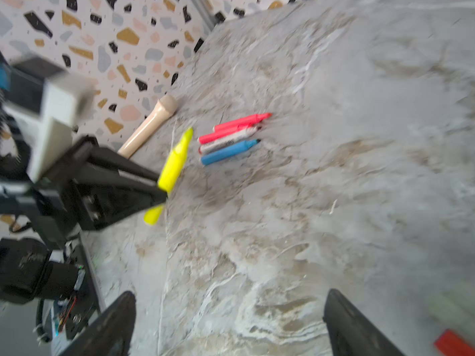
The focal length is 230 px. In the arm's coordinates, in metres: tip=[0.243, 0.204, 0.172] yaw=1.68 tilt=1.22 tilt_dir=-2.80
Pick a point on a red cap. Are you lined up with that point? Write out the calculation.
Red cap: pixel (467, 353)
Going straight down, the gripper lands at: (328, 341)
Error right in the image ≈ 0.088 m
Error up in the image ≈ -0.011 m
Image right, in the arm's axes = (cos(yaw), sin(yaw)) = (cos(1.68), sin(1.68)) = (-0.109, 0.994)
Image up, in the arm's axes = (-sin(yaw), cos(yaw)) = (-0.994, -0.109)
Move = error right * image right + error up * image up = 0.088 * (-0.109, 0.994) + (-0.011) * (-0.994, -0.109) = (0.001, 0.089) m
Goal = tip + move = (0.243, 0.204) + (0.001, 0.089) = (0.244, 0.293) m
Distance to move = sqrt(0.001^2 + 0.089^2) = 0.089 m
Lined up (within 0.02 m)? 0.089 >= 0.02, so no
